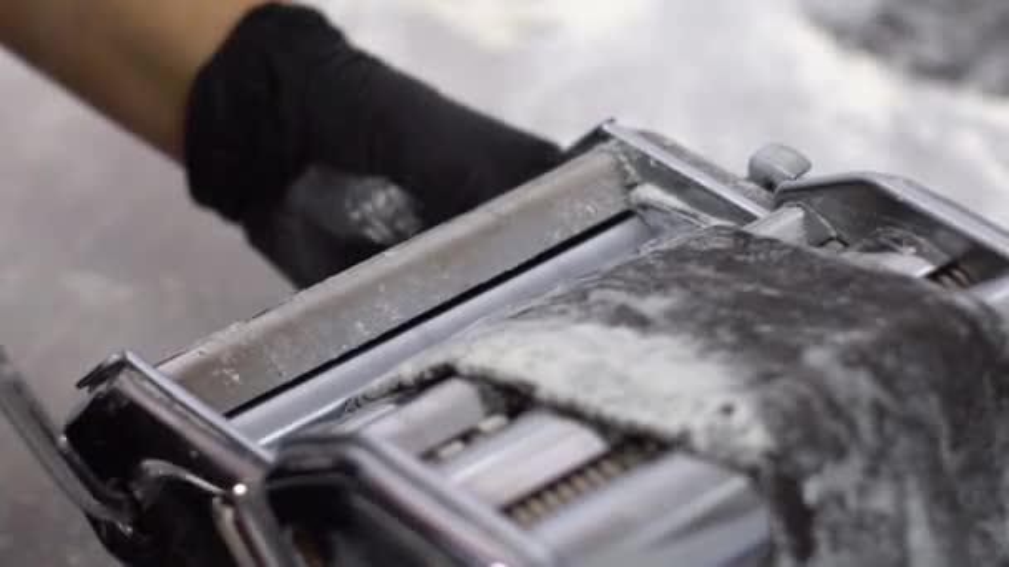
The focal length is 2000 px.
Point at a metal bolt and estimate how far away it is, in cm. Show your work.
Position in the image: (777, 166)
Opposite edges: (749, 169), (810, 161)
Span in the image = √((810 − 749)² + (169 − 161)²) = 62 px
Actual span ≈ 1.9 cm
Distance from the camera = focal length × actual span ÷ span in the image = 2000 × 1.9 ÷ 62 = 61.3 cm
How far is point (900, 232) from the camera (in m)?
0.556
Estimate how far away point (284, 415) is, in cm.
56.4
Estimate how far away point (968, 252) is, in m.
0.544
